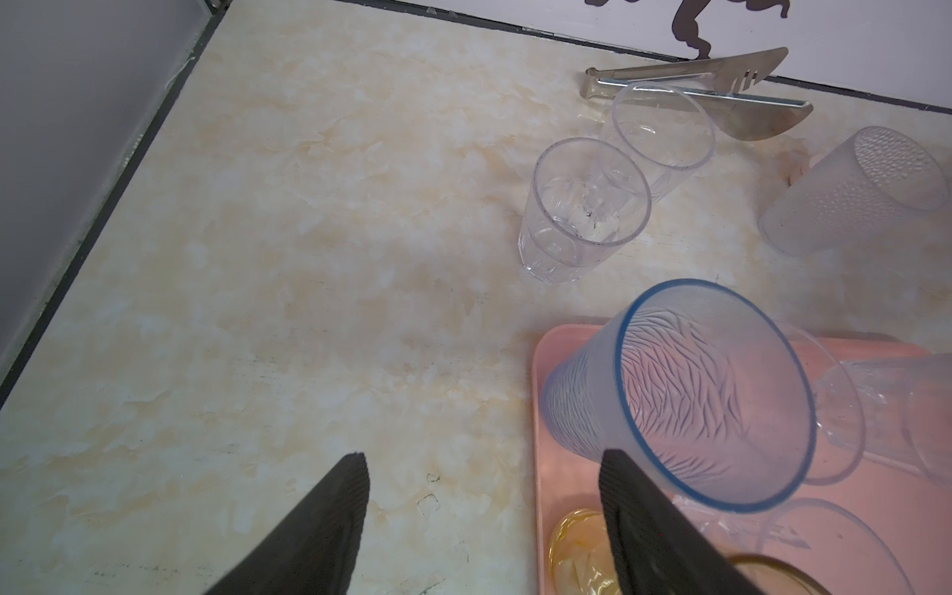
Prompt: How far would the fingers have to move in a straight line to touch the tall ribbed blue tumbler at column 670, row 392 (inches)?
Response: 6.4 in

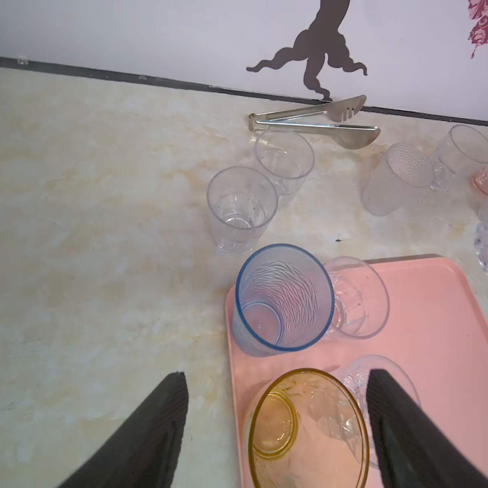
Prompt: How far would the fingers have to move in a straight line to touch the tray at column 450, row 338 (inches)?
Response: 15.8 in

